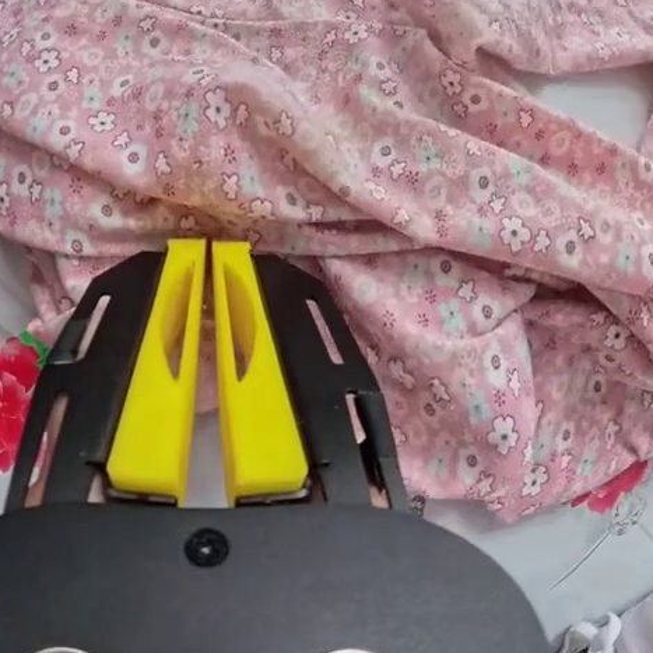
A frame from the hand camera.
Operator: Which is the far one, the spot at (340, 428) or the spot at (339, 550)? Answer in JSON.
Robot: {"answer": "spot at (340, 428)"}
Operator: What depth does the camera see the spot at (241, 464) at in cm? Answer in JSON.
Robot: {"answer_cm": 6.8}
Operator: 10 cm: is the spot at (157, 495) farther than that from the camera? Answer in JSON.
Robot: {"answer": false}
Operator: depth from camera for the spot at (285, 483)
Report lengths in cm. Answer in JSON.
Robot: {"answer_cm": 6.9}
